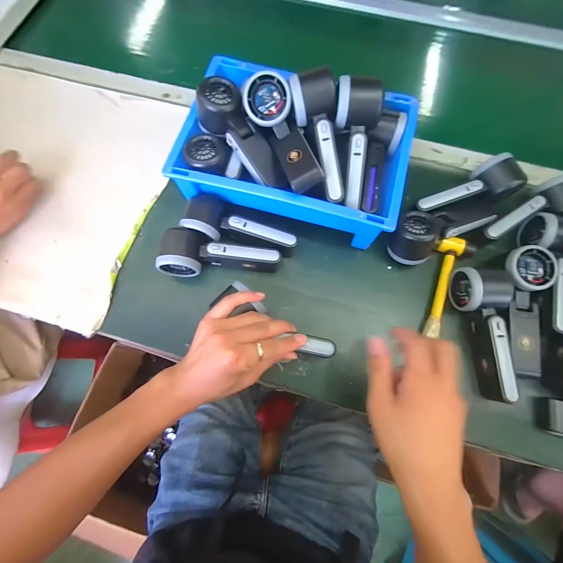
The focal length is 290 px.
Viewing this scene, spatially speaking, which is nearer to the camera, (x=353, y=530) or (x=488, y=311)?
(x=488, y=311)

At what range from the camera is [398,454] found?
253mm

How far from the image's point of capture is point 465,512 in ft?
0.811

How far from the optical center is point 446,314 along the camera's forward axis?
1.371 ft

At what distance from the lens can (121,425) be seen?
30.0 centimetres

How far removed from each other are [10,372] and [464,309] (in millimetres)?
800

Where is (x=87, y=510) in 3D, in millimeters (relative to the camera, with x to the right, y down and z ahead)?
(-196, 231, 292)

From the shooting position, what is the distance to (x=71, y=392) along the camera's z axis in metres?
1.070

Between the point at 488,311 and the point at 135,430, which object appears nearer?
the point at 135,430

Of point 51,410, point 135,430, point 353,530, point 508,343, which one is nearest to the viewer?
point 135,430

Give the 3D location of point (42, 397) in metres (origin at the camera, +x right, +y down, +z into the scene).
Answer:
(-0.806, 0.392, 0.976)

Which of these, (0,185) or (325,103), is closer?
(325,103)

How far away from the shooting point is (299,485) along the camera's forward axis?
0.477 meters

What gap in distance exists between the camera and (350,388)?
378mm

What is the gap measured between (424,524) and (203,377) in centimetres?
23.5

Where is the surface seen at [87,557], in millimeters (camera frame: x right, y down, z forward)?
(-633, 902, 947)

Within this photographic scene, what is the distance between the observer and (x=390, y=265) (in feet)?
1.397

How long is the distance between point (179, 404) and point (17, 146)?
1.574 ft

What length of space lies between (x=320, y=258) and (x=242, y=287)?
0.452ft

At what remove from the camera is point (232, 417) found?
0.566m

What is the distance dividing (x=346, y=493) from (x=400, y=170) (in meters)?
0.503

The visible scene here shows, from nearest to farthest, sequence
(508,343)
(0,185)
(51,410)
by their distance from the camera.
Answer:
(508,343), (0,185), (51,410)

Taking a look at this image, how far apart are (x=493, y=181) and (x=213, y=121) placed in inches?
15.94
